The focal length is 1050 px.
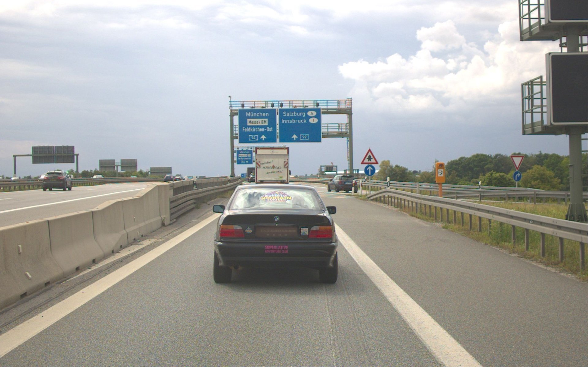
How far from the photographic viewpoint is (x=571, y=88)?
23.2 metres

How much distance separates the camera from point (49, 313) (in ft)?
36.7

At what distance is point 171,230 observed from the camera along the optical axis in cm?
2690

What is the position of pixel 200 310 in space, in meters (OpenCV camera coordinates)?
(-1.00, 1.43, 11.50)

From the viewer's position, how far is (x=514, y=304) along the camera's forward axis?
1232cm

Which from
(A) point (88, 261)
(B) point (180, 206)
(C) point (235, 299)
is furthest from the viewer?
(B) point (180, 206)

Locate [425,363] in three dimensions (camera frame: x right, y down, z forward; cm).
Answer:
(107, 146, 837)

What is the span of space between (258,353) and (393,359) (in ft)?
3.70

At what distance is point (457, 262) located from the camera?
1787 centimetres

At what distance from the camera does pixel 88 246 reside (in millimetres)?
16725

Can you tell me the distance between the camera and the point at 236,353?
8.84 m

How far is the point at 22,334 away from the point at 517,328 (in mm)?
4818

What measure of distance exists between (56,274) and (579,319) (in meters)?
6.77

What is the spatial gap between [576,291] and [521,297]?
4.12 feet

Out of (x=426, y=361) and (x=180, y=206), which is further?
(x=180, y=206)

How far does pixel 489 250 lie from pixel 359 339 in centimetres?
1185

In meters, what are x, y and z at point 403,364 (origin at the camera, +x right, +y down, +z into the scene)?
(0.88, 1.46, 8.32)

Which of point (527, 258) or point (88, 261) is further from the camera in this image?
point (527, 258)

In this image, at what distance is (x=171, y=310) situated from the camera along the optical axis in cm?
1143

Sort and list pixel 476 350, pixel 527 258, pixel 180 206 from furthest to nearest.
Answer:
pixel 180 206
pixel 527 258
pixel 476 350

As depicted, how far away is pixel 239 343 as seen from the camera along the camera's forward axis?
367 inches

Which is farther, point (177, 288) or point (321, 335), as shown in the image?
point (177, 288)

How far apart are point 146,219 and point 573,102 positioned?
32.3 ft
